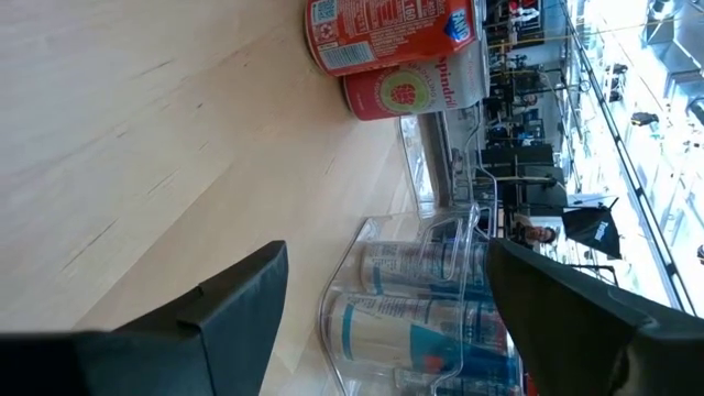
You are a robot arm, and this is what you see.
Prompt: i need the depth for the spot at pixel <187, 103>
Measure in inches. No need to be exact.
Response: 7 inches

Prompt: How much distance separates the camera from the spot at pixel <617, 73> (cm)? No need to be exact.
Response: 405 centimetres

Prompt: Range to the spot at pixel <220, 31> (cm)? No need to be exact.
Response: 20 centimetres

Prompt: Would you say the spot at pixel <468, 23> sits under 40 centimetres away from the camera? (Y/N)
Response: Y

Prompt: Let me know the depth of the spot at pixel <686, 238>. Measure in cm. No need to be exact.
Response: 340 centimetres

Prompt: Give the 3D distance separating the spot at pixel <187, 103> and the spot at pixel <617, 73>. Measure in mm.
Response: 5179 millimetres

